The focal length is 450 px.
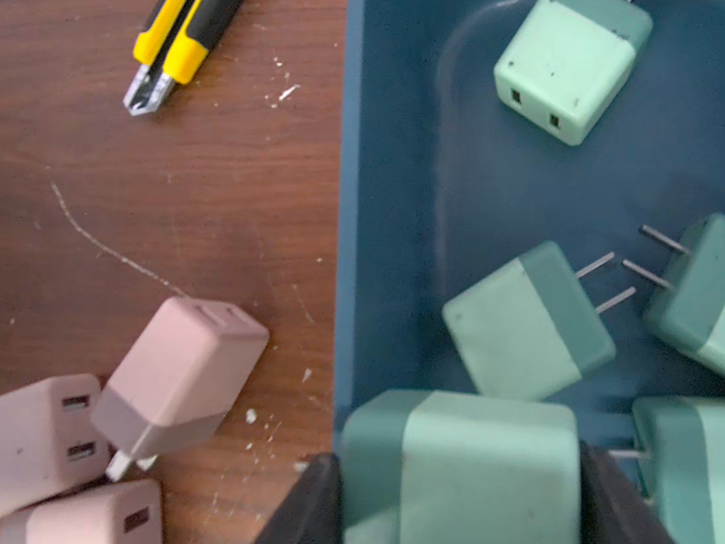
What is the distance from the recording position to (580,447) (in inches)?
3.44

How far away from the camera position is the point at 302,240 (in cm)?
20.8

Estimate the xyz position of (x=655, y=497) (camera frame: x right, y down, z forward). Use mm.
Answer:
(89, 64, 129)

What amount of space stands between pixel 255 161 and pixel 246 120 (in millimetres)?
22

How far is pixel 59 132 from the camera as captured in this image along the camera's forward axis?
0.26 meters

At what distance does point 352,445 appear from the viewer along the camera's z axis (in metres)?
0.10

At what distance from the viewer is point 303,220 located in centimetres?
20.9

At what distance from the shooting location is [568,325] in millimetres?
136

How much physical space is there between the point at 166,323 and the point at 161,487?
77 millimetres

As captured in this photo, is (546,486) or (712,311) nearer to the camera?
(546,486)

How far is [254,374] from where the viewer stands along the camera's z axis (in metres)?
0.21

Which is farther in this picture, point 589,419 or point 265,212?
point 265,212

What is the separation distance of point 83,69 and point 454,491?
0.934 feet

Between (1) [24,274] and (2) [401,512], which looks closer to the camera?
(2) [401,512]

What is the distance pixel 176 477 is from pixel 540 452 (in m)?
0.17

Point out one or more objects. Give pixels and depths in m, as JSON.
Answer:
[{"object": "mint-green plug", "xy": [483, 507], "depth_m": 0.085}]

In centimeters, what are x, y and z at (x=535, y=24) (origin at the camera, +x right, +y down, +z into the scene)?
(6.4, -8.6, 15.0)

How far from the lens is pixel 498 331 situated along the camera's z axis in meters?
0.14
